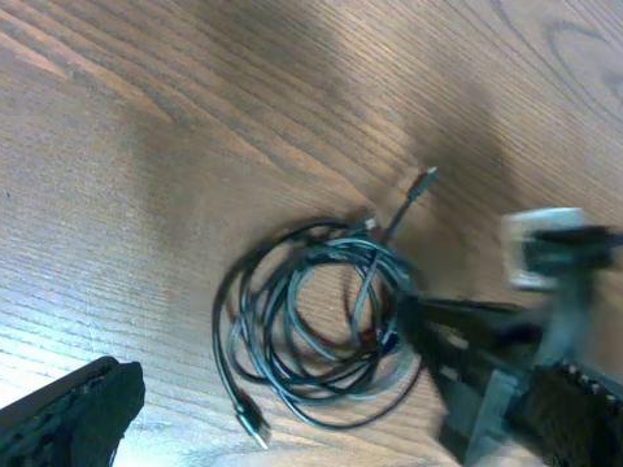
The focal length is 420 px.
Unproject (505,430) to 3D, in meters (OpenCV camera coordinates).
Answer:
(0.097, 0.098, 0.203)

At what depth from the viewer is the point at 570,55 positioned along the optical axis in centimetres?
42.4

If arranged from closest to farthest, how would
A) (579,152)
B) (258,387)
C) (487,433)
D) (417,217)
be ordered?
(487,433), (258,387), (417,217), (579,152)

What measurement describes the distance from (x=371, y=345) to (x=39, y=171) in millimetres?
248

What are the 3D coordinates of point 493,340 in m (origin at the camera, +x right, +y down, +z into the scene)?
(0.096, 0.056, 0.215)

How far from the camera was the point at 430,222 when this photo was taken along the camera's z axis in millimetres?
350

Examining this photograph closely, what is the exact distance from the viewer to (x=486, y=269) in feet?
1.220

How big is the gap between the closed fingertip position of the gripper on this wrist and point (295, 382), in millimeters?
219

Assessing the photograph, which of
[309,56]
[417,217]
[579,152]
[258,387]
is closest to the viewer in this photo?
[258,387]

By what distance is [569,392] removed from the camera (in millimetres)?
78

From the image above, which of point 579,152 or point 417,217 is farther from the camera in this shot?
point 579,152

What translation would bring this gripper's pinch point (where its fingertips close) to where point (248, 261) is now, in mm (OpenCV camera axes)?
(-48, -15, 197)

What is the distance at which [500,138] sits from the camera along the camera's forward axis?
0.383 m

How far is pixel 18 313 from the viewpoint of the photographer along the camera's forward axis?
243 mm

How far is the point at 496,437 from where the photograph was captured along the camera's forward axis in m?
0.207

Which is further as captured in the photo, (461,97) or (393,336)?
(461,97)

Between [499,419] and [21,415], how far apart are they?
204 millimetres

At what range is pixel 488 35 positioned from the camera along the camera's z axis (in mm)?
381

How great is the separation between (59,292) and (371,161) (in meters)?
0.228

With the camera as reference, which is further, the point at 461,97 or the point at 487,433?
the point at 461,97

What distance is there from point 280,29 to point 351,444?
31.2 centimetres

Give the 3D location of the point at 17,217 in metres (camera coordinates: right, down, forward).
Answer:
(-0.164, -0.009, 0.244)

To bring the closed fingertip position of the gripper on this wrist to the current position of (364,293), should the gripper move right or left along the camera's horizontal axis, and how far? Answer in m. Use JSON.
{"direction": "right", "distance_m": 0.035}

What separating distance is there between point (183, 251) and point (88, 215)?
5.8 centimetres

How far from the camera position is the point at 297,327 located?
0.302m

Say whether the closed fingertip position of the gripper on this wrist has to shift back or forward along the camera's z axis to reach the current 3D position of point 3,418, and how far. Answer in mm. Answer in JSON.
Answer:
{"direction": "back", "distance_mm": 26}

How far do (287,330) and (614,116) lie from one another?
1.431ft
